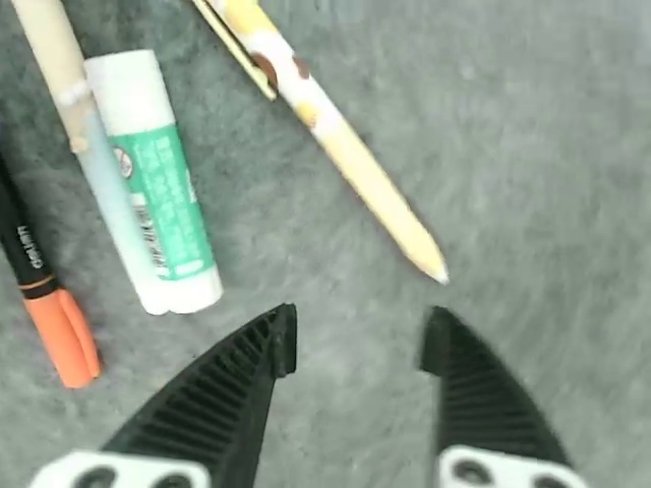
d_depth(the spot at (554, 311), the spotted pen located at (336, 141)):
3.9cm.
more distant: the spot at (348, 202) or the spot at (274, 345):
The spot at (348, 202).
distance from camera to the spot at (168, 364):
18.4cm.
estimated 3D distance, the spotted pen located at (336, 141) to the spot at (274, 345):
6.7cm.
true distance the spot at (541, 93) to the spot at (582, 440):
16.0cm.
